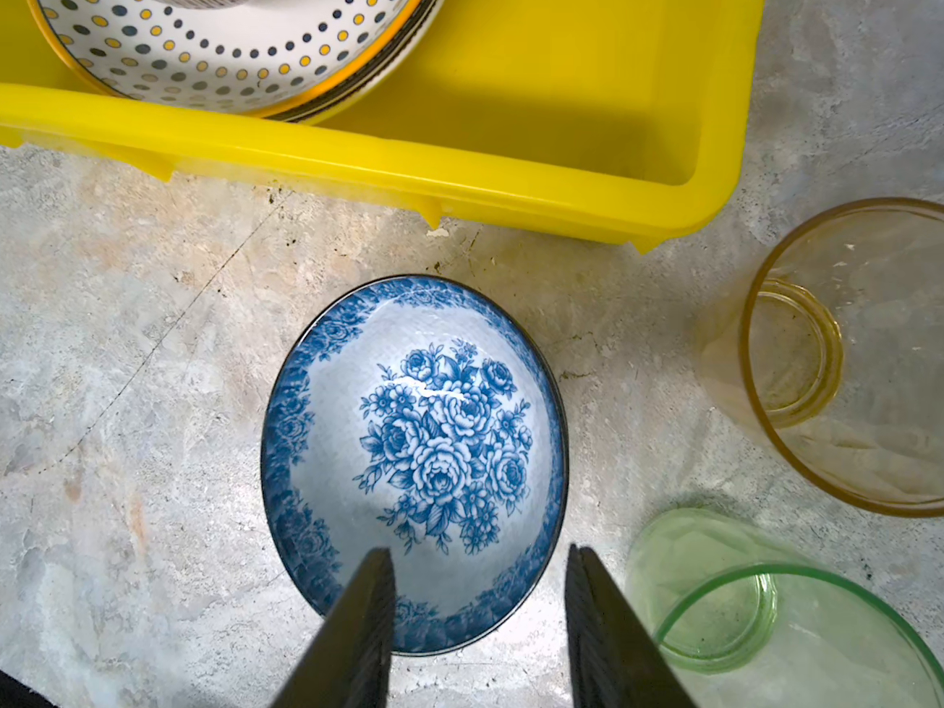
Relative to the TCP, is the amber translucent cup at (905,358) off to the right? yes
In this picture, the blue floral bowl at (417,441) is left of the gripper or right? left
How deep is the blue floral bowl at (417,441) relative to the fingertips, in the gripper's pointing direction, in centimeters? 10.3
Question for the scene: gripper goes 5 cm ahead in its facing direction — is the amber translucent cup at (905,358) still beyond it? yes
